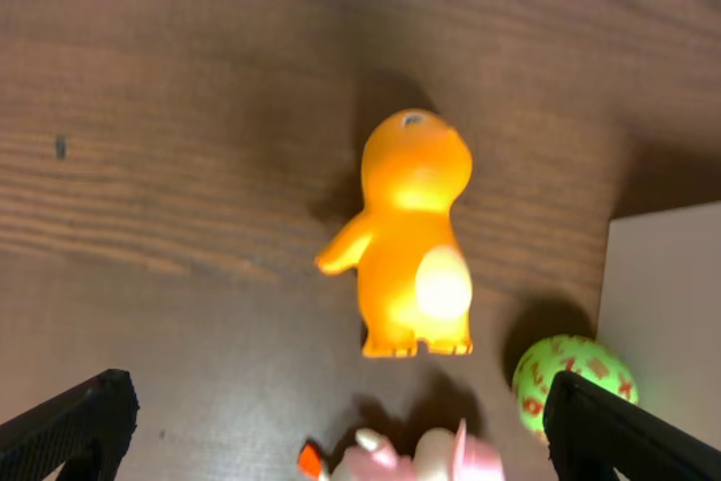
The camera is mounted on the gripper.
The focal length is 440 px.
I need to move sideways to line up with the orange toy at (397, 242), and the move is 35mm to the right.
From the hand's current position, the pink toy at (455, 458) is to the right.
Aligning the TCP with the green ball at (562, 353) requires a shift to the right.
The forward offset of the green ball at (562, 353) from the gripper's fingertips along the tool axis is 124mm.
In end-effector coordinates, the vertical delta from the gripper's pointing axis to the pink toy at (455, 458) is 141mm down.
